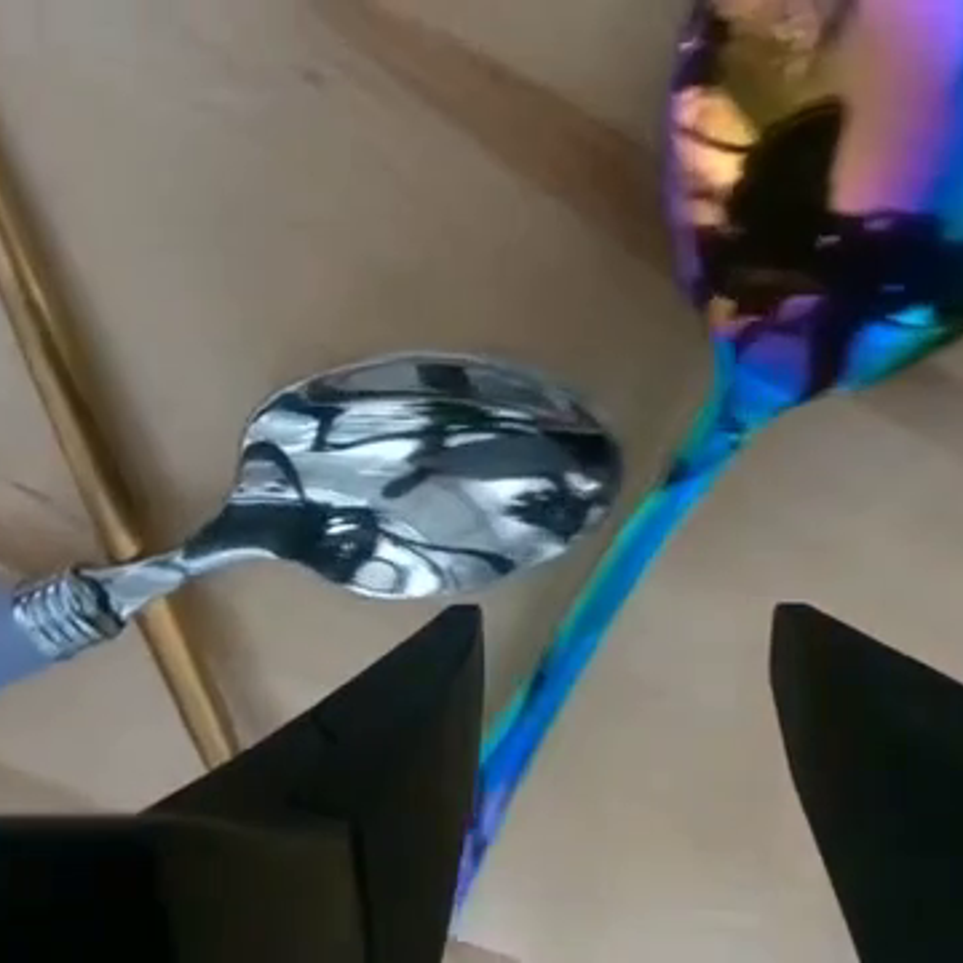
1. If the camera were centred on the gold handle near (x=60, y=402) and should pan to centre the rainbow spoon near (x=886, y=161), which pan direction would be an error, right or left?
Left
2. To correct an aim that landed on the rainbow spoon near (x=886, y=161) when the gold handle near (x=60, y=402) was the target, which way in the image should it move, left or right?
Left
